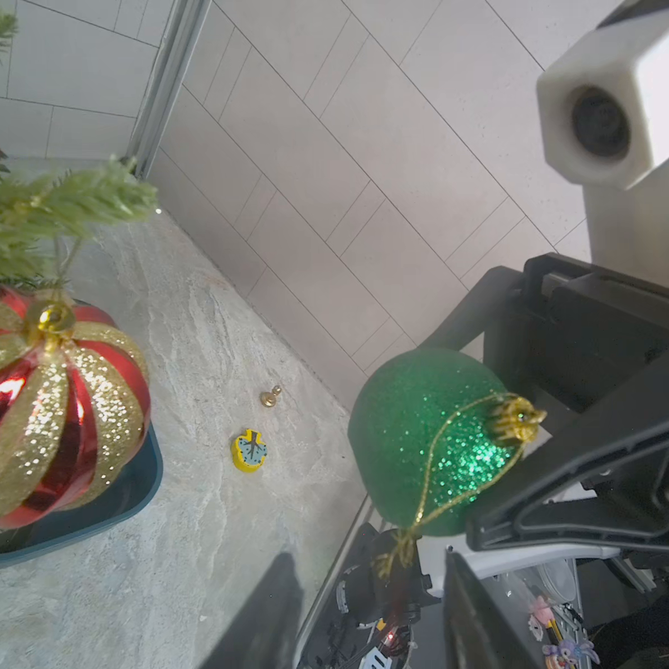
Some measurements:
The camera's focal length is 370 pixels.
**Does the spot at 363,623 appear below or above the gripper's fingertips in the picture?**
Below

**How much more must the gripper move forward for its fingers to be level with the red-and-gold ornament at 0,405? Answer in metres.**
0.020 metres

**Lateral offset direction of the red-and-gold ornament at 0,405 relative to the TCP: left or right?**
Left

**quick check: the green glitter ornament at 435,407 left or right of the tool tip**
Right

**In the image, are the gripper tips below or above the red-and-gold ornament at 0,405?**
Below

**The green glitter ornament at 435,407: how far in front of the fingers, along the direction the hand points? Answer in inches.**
1.2 inches

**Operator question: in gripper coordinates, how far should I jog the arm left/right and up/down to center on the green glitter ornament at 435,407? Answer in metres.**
0.019 metres to the right, then 0.022 metres up

